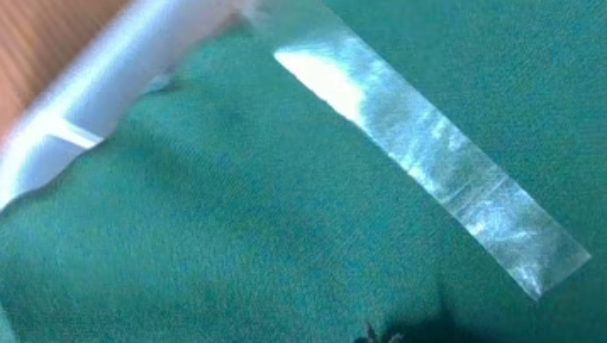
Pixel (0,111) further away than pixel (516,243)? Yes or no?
yes

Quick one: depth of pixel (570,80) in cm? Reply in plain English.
The depth is 12.4 cm.

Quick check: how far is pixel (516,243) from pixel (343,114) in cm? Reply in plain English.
About 5.2 cm apart.

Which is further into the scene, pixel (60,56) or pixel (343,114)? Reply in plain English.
Farther: pixel (60,56)

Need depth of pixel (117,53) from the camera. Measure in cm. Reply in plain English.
I'd estimate 15.4 cm.

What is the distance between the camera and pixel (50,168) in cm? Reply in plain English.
Maybe 15.9 cm.

